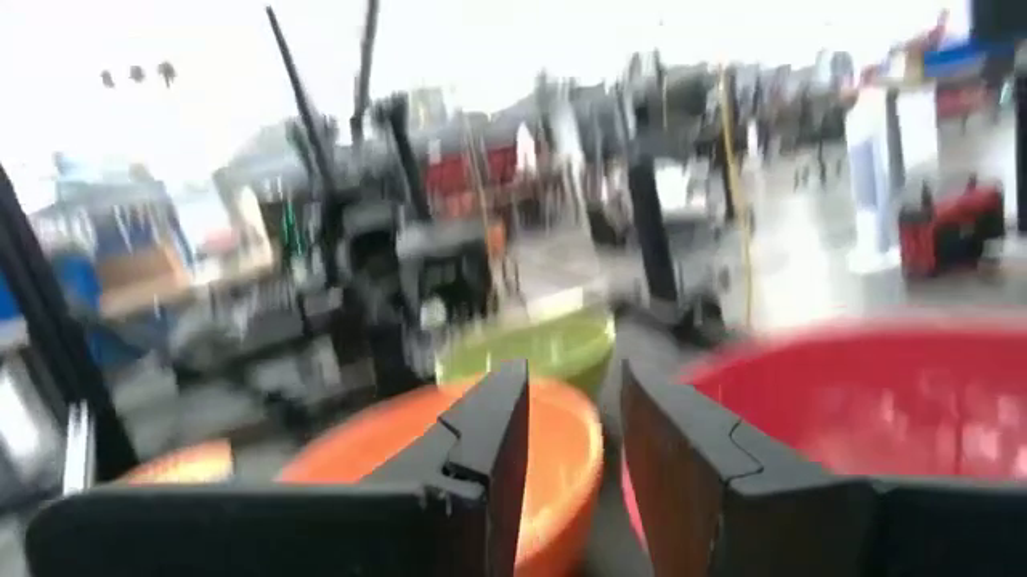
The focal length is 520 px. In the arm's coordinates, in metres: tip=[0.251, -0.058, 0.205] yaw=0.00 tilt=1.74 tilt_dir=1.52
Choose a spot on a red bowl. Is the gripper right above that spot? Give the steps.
Red bowl: pixel (867, 401)
Going straight down, the gripper lands: below the picture
Gap right in the picture ~ 0.156 m
Gap up in the picture ~ 0.159 m
Picture right, in the arm's axes = (cos(yaw), sin(yaw)) = (cos(0.00), sin(0.00)) = (1.000, 0.000)
Picture up, in the arm's axes = (-sin(yaw), cos(yaw)) = (0.000, 1.000)
Move = gap right * picture right + gap up * picture up = 0.156 * (1.000, 0.000) + 0.159 * (0.000, 1.000) = (0.156, 0.159) m
New position = tip + move = (0.251, -0.058) + (0.156, 0.159) = (0.407, 0.101) m
Length of the move = sqrt(0.156**2 + 0.159**2) = 0.223 m
Lined up (within 0.02 m)? 0.223 >= 0.02, so no
